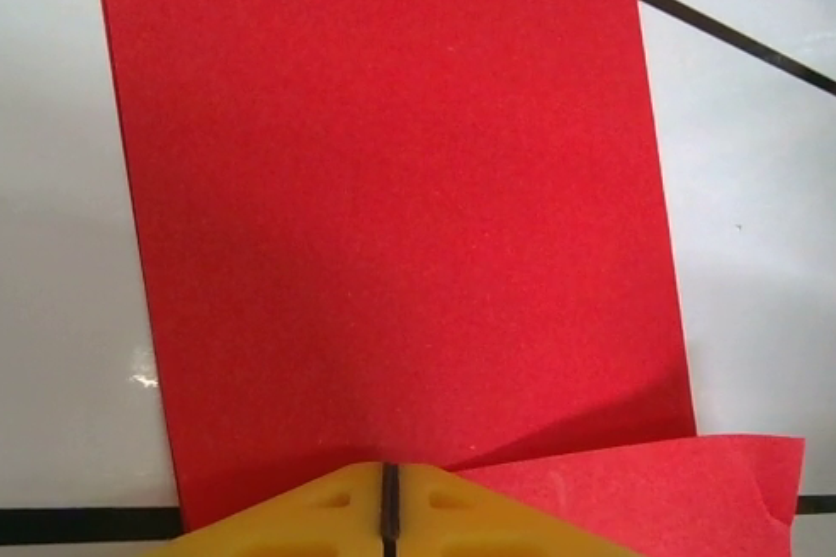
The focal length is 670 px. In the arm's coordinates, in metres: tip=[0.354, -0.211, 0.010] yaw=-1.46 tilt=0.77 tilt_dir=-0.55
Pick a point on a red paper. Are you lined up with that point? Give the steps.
Red paper: pixel (381, 87)
Spot straight below the gripper: (379, 492)
Gap right in the picture ≈ 0.000 m
Gap up in the picture ≈ 0.059 m
Picture right, in the arm's axes = (cos(yaw), sin(yaw)) = (cos(-1.46), sin(-1.46)) = (0.111, -0.994)
Picture up, in the arm's axes = (-sin(yaw), cos(yaw)) = (0.994, 0.111)
Move = gap right · picture right + gap up · picture up = 0.000 · (0.111, -0.994) + 0.059 · (0.994, 0.111) = (0.059, 0.007) m
Goal = tip + move = (0.354, -0.211) + (0.059, 0.007) = (0.413, -0.204) m
Distance to move = √(0.059² + 0.007²) = 0.059 m
Lined up (within 0.02 m)? 0.059 ≥ 0.02, so no
